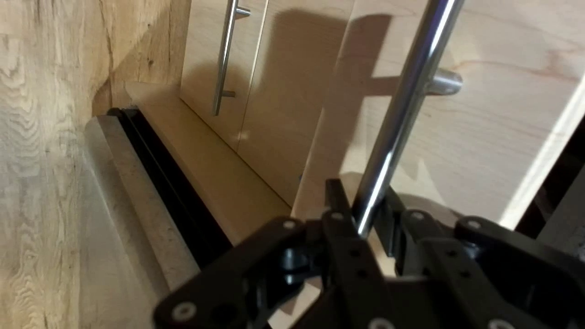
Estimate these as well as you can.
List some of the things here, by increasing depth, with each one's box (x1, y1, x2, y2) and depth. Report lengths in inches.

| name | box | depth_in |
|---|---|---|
| light wood cabinet | [293, 0, 585, 229] | 5.4 |
| light wood cabinet | [181, 0, 353, 206] | 17.3 |

